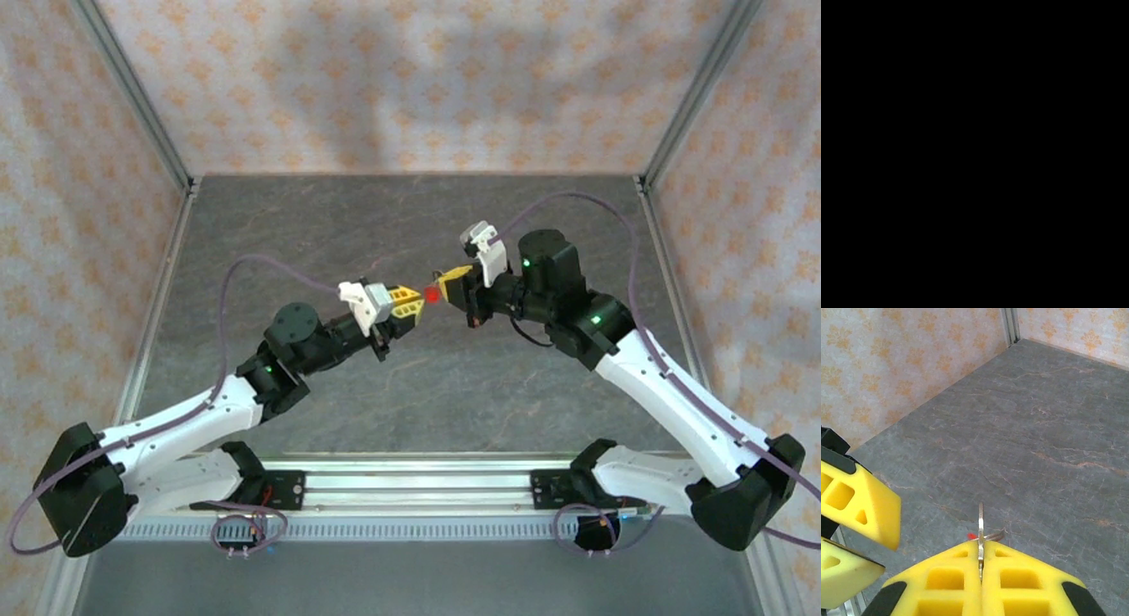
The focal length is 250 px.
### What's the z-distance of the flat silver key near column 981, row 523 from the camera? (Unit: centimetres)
8.9

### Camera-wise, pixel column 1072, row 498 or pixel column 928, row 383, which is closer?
pixel column 1072, row 498

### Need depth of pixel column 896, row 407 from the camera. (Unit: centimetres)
74.8

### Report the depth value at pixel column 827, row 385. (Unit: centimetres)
61.6

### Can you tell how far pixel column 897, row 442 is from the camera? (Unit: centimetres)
63.4

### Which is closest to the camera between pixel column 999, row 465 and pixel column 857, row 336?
pixel column 999, row 465

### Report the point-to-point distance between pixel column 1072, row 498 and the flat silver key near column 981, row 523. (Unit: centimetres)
36.2

